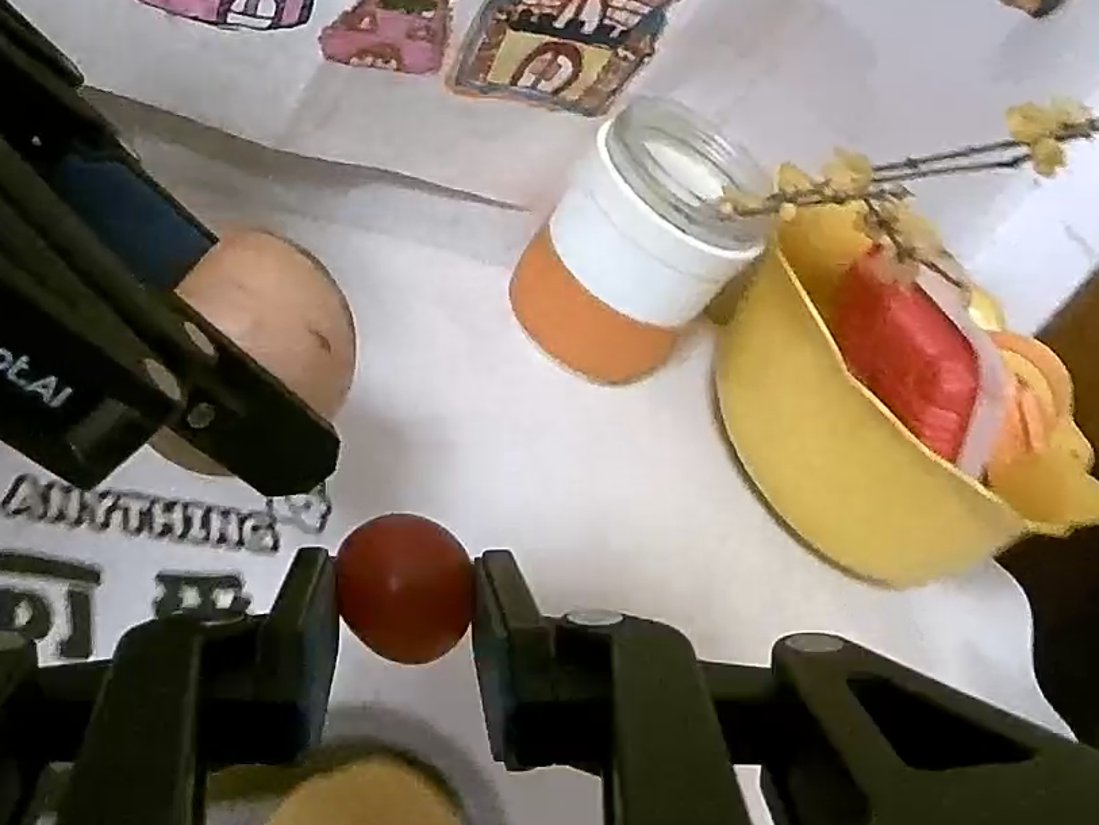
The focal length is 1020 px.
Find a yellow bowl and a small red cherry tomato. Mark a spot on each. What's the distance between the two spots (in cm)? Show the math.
Yellow bowl: at (856, 482), depth: about 37.9 cm
Small red cherry tomato: at (407, 602), depth: about 14.1 cm
Difference in the image plane: about 18.4 cm
Depth difference = 37.9 - 14.1 = 23.8 cm
Straight-line distance = sqrt(difference in the image plane^2 + depth difference^2) = sqrt(18.4^2 + 23.8^2) = 30.1 cm
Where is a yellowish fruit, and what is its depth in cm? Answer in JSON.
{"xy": [358, 812], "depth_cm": 21.4}
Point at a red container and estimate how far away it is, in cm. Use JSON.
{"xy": [905, 349], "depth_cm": 38.8}
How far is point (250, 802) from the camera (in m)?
0.25
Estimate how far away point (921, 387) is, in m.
0.37
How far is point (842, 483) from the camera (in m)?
0.39
